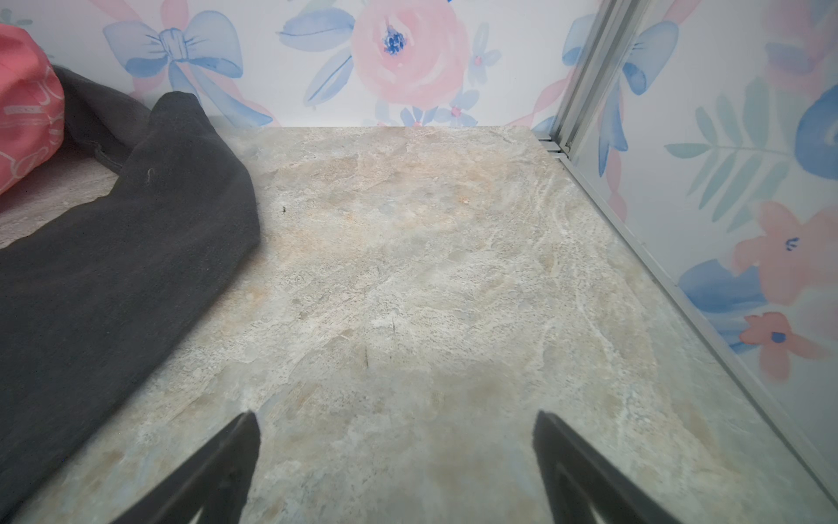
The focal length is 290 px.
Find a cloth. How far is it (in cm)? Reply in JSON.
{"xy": [111, 279], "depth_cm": 20.9}
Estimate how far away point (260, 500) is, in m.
0.140
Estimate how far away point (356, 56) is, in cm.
35.8
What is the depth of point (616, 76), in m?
0.360
